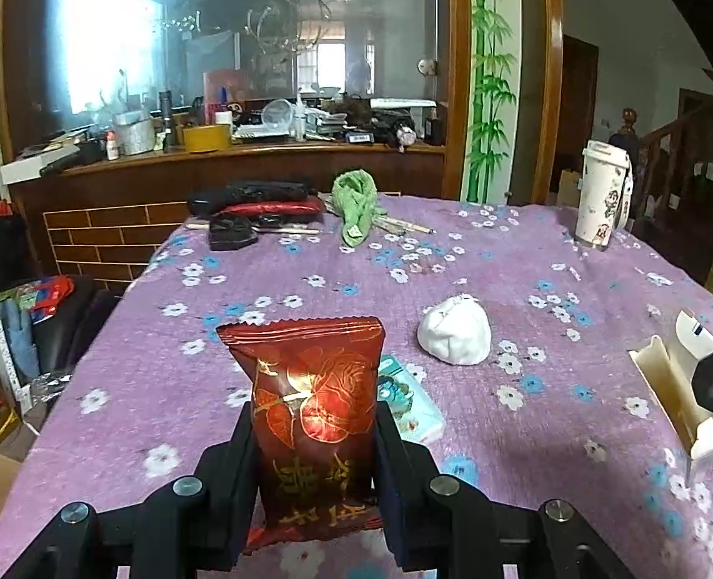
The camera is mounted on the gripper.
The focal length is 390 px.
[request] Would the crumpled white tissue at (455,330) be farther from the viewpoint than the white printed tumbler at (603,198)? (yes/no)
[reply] No.
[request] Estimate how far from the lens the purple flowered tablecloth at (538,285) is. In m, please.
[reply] 0.452
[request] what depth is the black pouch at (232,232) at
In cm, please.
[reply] 48.6
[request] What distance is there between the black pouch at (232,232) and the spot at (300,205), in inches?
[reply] 4.7
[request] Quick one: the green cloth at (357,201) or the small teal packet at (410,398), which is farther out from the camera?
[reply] green cloth
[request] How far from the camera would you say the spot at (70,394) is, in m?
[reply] 0.239
